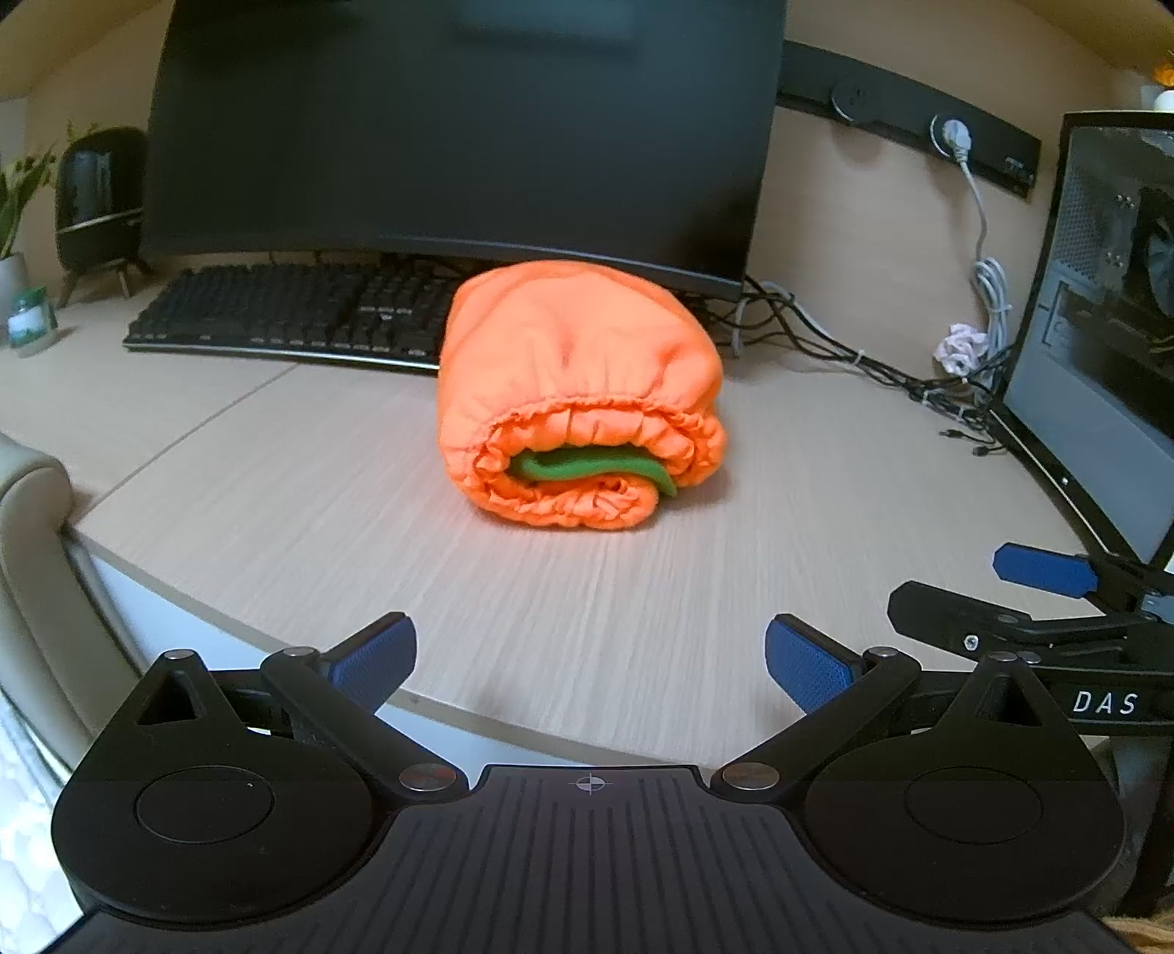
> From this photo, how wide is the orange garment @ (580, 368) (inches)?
About 6.0 in.
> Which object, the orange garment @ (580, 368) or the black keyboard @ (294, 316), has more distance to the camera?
Probably the black keyboard.
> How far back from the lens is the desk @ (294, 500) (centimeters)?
Around 28.3 cm.
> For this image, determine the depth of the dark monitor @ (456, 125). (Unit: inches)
15.5 in from the camera.
